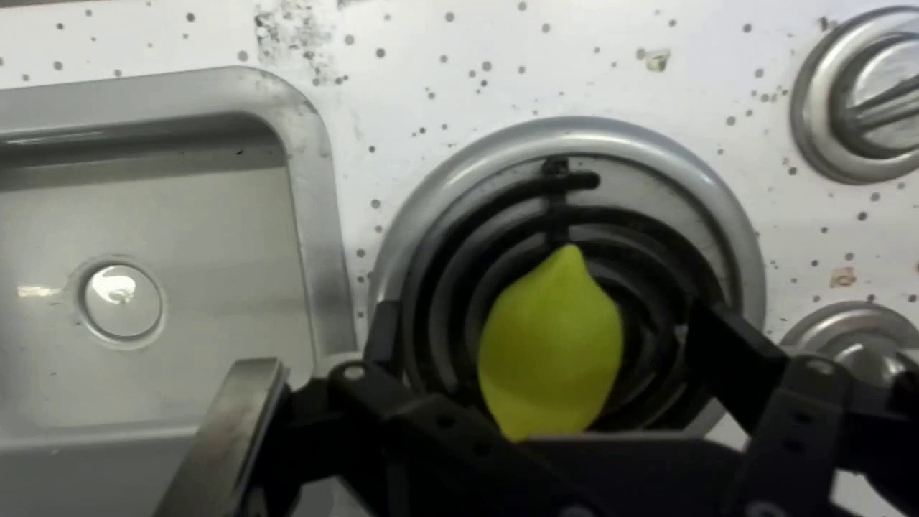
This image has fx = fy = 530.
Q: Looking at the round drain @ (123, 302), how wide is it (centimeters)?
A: 3.6
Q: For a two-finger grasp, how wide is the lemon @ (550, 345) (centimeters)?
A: 4.5
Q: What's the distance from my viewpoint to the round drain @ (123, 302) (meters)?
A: 0.230
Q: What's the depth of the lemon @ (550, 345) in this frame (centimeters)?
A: 14.4
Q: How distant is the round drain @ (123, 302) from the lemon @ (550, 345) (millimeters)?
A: 192
